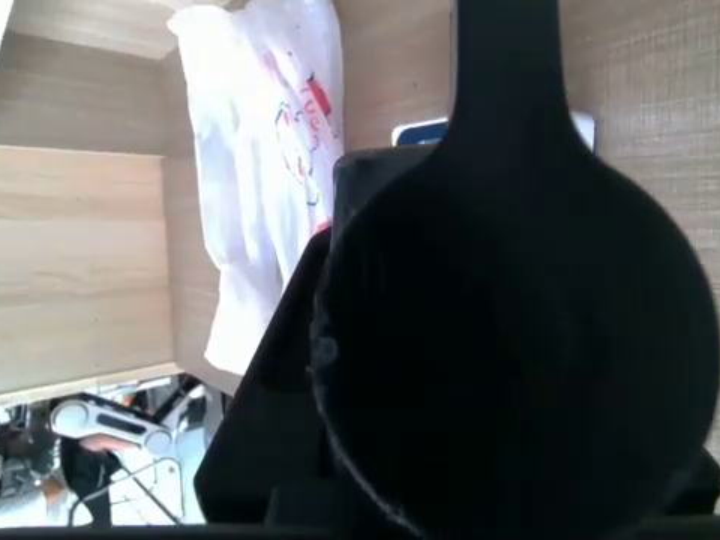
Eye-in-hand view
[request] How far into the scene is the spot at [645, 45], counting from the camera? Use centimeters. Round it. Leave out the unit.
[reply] 24
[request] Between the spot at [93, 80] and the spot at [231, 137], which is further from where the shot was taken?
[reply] spot at [93, 80]
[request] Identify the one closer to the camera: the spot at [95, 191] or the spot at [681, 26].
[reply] spot at [681, 26]
